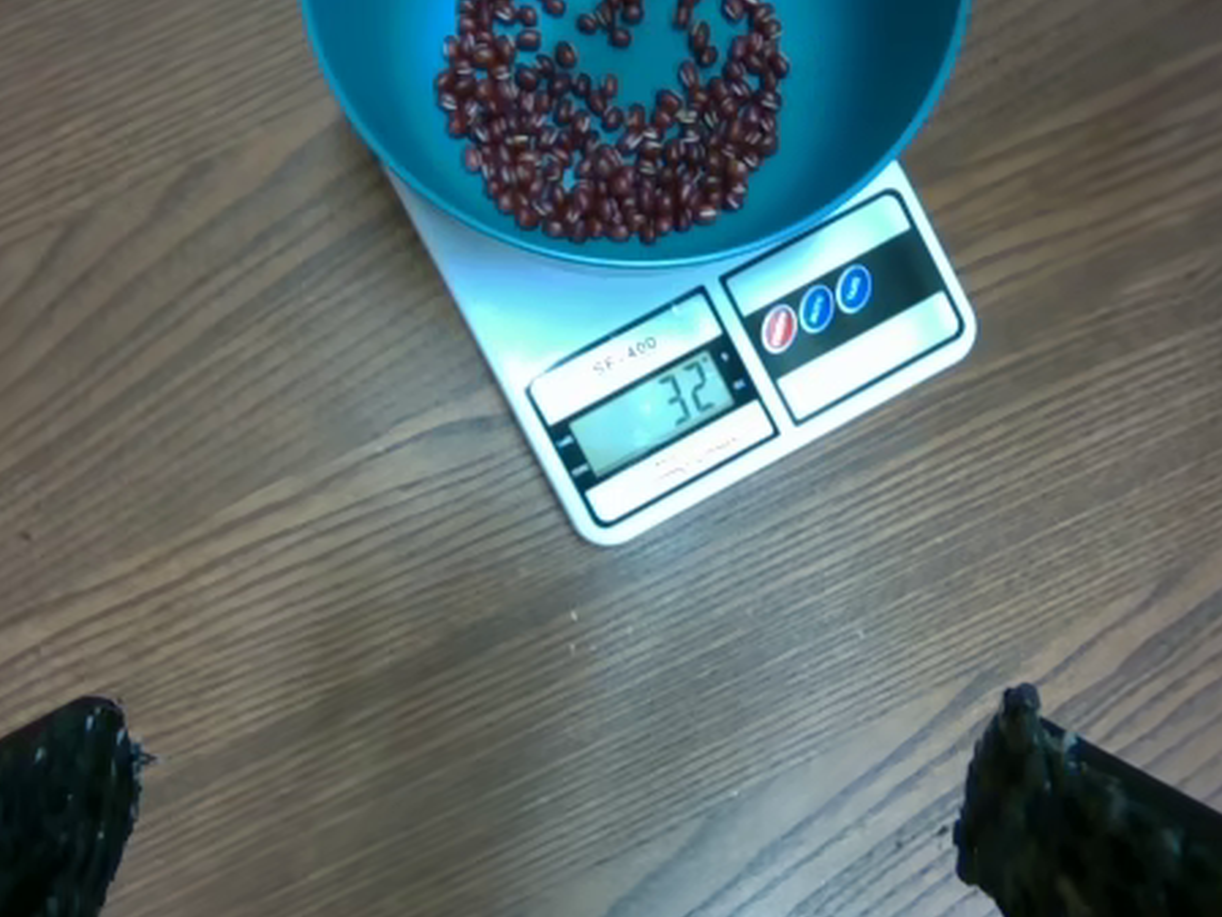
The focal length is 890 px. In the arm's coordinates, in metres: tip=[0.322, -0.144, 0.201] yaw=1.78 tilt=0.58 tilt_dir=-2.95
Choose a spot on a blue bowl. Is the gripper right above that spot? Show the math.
Blue bowl: at (869, 1)
Where the gripper would land: (557, 614)
Error right in the picture ≈ 0.090 m
Error up in the picture ≈ 0.181 m
Picture right, in the arm's axes = (cos(yaw), sin(yaw)) = (cos(1.78), sin(1.78)) = (-0.208, 0.978)
Picture up, in the arm's axes = (-sin(yaw), cos(yaw)) = (-0.978, -0.208)
Move = error right × picture right + error up × picture up = 0.090 × (-0.208, 0.978) + 0.181 × (-0.978, -0.208) = (-0.196, 0.050) m
New position = tip + move = (0.322, -0.144) + (-0.196, 0.050) = (0.126, -0.094) m
Length of the move = √((-0.196)² + 0.050²) = 0.202 m
Lined up (within 0.02 m)? 0.202 ≥ 0.02, so no
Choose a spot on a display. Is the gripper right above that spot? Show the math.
Display: at (681, 398)
Where the gripper would land: (557, 614)
Error right in the picture ≈ 0.040 m
Error up in the picture ≈ 0.071 m
Picture right, in the arm's axes = (cos(yaw), sin(yaw)) = (cos(1.78), sin(1.78)) = (-0.208, 0.978)
Picture up, in the arm's axes = (-sin(yaw), cos(yaw)) = (-0.978, -0.208)
Move = error right × picture right + error up × picture up = 0.040 × (-0.208, 0.978) + 0.071 × (-0.978, -0.208) = (-0.078, 0.024) m
New position = tip + move = (0.322, -0.144) + (-0.078, 0.024) = (0.244, -0.120) m
Length of the move = √((-0.078)² + 0.024²) = 0.082 m
Lined up (within 0.02 m)? 0.082 ≥ 0.02, so no
